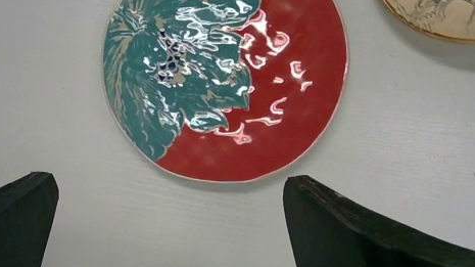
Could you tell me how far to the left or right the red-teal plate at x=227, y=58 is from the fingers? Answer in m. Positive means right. 0.044
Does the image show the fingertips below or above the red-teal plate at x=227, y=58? below
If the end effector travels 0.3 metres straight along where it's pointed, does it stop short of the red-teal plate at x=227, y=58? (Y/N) N
